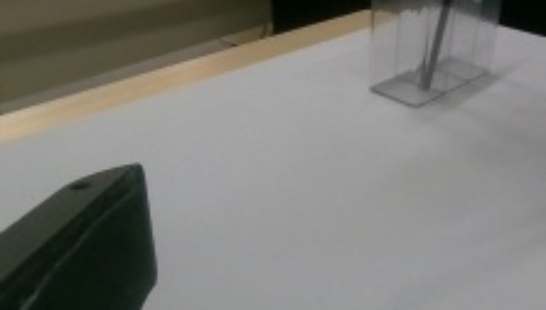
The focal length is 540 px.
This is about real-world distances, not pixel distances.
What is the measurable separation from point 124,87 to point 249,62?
0.136m

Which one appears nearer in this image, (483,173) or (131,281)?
(131,281)

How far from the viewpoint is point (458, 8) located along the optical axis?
1.426 ft

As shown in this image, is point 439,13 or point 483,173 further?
point 439,13

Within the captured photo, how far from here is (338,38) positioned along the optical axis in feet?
2.025

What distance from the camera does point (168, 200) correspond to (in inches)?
14.08

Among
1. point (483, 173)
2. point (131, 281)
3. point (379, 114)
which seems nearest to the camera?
point (131, 281)

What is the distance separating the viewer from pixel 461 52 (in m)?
0.464

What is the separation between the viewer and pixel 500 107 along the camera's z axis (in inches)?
17.75

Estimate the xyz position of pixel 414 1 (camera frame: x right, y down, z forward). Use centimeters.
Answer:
(11.5, -12.4, 41.8)

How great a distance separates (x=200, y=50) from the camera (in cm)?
186.2

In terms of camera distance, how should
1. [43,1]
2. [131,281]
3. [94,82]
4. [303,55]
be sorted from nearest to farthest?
[131,281] < [303,55] < [43,1] < [94,82]

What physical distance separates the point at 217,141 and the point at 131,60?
1413 millimetres

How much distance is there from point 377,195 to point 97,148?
21.3 centimetres

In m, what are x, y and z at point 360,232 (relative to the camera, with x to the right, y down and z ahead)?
(0.053, 0.046, 0.316)

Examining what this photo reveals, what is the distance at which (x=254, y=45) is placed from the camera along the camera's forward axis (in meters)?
0.664

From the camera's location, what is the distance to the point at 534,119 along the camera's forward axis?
427 millimetres

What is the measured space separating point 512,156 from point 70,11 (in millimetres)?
1452

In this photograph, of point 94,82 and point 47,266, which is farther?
point 94,82

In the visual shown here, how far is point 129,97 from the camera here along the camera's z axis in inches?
21.53

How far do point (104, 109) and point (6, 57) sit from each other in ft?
3.762

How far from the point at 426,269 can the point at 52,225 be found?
24.5 centimetres

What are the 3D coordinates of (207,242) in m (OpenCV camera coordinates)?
(-0.036, 0.050, 0.318)
